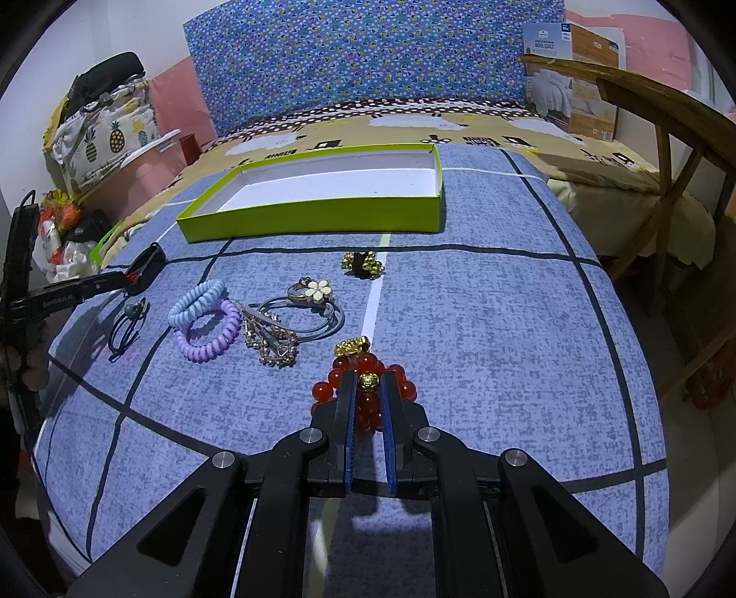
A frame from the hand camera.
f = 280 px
1. Give the 3D distance separating point (371, 502) and point (283, 346). Report lengths in m.
0.10 meters
2. What is the depth value of point (389, 289)? Report lengths in m.
0.18 meters
3. How far does point (283, 346) lie from the point of view of this shot? Report lengths in m.
0.16 meters
4. whats closer to the camera point (548, 269) or point (261, 79)
point (548, 269)
